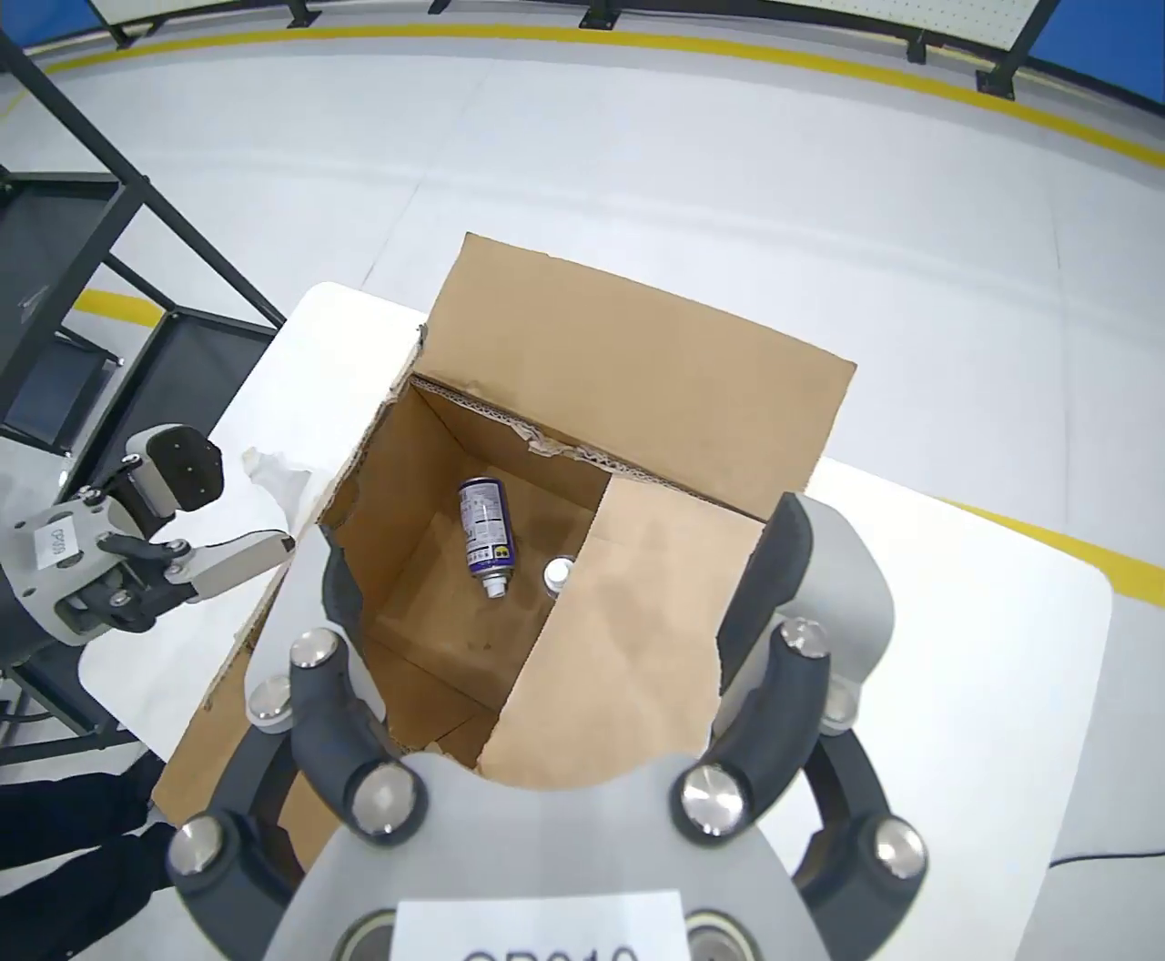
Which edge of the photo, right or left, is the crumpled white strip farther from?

right

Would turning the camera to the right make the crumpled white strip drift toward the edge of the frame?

yes

